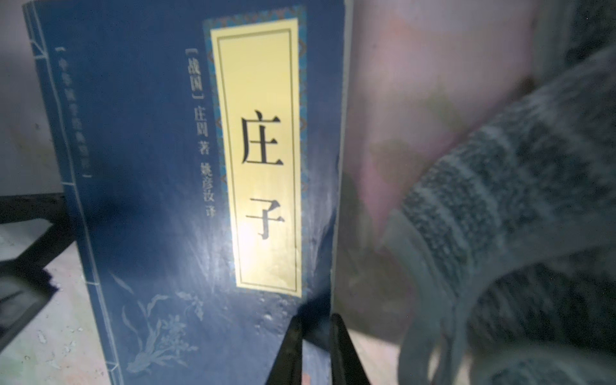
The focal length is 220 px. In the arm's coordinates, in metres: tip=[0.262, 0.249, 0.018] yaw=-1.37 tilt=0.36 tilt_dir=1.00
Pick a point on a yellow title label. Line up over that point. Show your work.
Yellow title label: pixel (255, 50)
Where the gripper would land: (309, 319)
Gap right in the image ≈ -0.015 m
Gap up in the image ≈ 0.098 m
Image right, in the arm's axes = (cos(yaw), sin(yaw)) = (cos(-1.37), sin(-1.37)) = (0.199, -0.980)
Image up, in the arm's axes = (-sin(yaw), cos(yaw)) = (0.980, 0.199)
Move = gap right × image right + gap up × image up = -0.015 × (0.199, -0.980) + 0.098 × (0.980, 0.199) = (0.093, 0.034) m
New position = tip + move = (0.262, 0.249) + (0.093, 0.034) = (0.355, 0.283) m
Distance to move = √(0.093² + 0.034²) = 0.099 m
Already lined up (within 0.02 m)? 0.099 ≥ 0.02, so no
